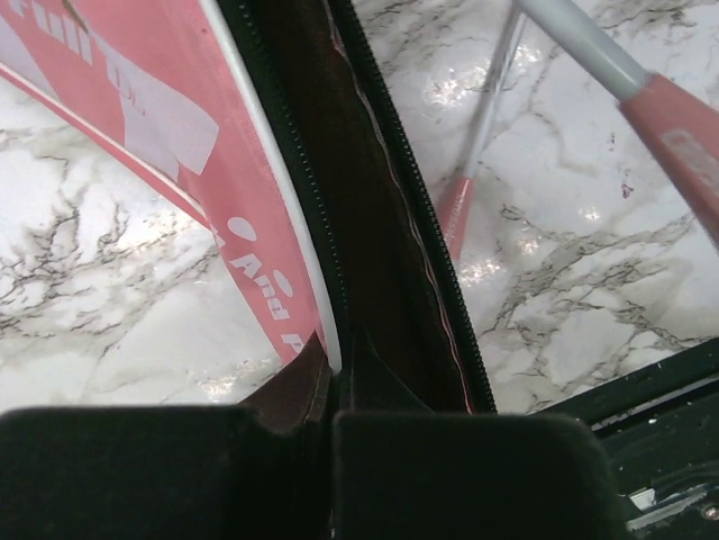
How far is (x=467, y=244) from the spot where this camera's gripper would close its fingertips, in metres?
0.132

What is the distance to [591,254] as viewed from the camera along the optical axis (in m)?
0.259

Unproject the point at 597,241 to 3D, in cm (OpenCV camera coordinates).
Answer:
(13.8, -2.0, 25.8)

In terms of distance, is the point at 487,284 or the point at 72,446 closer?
the point at 72,446

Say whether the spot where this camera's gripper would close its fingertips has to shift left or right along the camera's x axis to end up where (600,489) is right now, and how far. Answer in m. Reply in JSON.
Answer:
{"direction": "right", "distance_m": 0.023}

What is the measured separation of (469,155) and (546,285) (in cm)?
9.0

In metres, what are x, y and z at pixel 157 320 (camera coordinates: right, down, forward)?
(-0.121, 0.026, 0.259)

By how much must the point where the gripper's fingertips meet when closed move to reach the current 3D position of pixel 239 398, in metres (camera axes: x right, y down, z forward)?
(-0.069, 0.057, 0.119)

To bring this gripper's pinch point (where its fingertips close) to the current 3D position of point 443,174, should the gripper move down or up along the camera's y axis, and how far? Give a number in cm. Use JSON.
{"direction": "up", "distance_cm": 7.5}

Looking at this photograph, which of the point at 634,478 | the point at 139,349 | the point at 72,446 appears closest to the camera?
the point at 72,446

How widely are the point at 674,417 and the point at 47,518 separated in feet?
1.131

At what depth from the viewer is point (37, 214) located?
9.71 inches

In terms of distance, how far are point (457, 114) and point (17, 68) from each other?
234mm

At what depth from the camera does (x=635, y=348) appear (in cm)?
27.0

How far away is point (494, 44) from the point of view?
238 mm

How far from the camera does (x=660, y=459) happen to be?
0.285 metres

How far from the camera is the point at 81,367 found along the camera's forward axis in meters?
0.263

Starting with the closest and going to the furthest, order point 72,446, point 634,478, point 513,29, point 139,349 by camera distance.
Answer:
1. point 72,446
2. point 513,29
3. point 139,349
4. point 634,478

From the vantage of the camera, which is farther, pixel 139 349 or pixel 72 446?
pixel 139 349

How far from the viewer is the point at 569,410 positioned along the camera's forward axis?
27.7 cm

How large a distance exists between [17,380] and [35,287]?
60mm

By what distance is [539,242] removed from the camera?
257mm

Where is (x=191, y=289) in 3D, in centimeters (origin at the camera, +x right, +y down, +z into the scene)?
(-10.0, 0.8, 25.6)

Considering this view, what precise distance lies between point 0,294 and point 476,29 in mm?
309

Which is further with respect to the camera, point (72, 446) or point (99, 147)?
point (99, 147)

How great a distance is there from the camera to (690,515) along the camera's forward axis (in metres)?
0.287

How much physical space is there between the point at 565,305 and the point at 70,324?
29.6 centimetres
